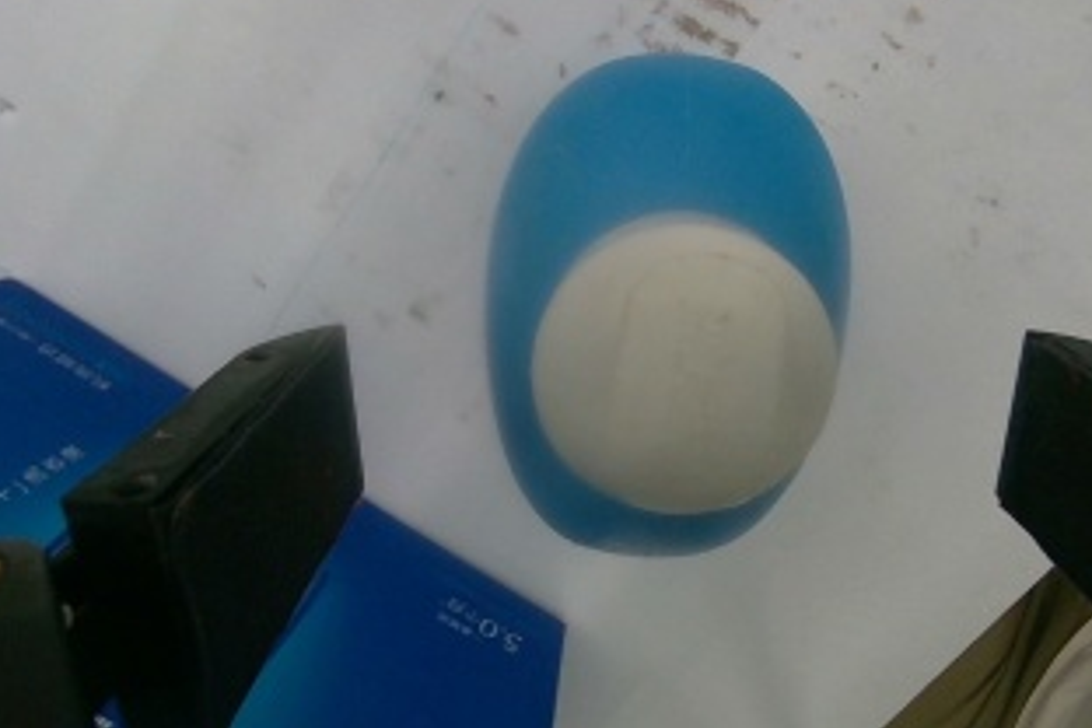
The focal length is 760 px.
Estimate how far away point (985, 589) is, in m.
0.306
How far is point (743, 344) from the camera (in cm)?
7.2
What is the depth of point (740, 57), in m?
0.257
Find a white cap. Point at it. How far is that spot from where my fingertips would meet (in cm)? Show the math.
Where the fingertips would meet: at (666, 363), depth ≈ 11.4 cm
White cap: at (684, 365), depth ≈ 7.3 cm
Forward = object depth - fingertip depth = 7.3 - 11.4 = -4.1 cm
Right of the fingertips ≈ -0.2 cm
Down from the fingertips ≈ -0.2 cm
Total distance = √(forward² + right² + down²) = √((-4.1)² + (-0.2)² + (-0.2)²) = 4.1 cm
